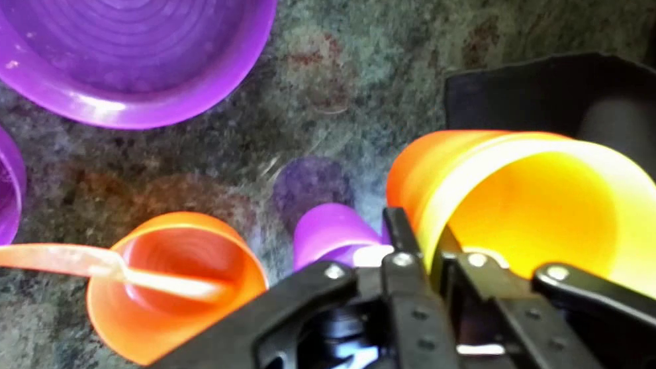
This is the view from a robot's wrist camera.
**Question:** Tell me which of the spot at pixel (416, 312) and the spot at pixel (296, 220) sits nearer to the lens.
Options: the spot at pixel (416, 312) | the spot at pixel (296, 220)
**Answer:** the spot at pixel (416, 312)

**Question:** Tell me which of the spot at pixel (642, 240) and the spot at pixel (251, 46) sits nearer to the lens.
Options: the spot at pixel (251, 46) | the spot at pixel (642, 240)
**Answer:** the spot at pixel (642, 240)

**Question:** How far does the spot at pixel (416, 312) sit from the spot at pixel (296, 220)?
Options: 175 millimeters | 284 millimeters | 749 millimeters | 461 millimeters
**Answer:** 284 millimeters

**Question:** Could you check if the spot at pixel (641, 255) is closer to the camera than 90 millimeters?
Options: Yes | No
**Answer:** No

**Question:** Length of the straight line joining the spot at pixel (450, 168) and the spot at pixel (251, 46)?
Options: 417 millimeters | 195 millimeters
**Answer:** 195 millimeters

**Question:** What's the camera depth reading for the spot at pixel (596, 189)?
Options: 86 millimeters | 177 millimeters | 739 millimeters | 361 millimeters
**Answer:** 177 millimeters

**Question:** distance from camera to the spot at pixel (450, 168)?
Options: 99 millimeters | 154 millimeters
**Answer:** 154 millimeters

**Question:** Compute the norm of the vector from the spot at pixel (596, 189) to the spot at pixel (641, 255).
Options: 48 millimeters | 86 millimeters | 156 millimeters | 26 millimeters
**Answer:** 26 millimeters

